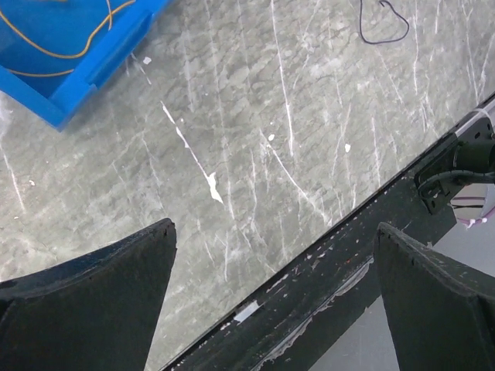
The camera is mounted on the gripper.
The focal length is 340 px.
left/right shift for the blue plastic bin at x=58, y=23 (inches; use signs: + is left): 7.2
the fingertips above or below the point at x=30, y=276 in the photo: above
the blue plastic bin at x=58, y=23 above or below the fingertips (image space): above
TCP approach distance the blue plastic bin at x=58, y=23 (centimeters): 19.2
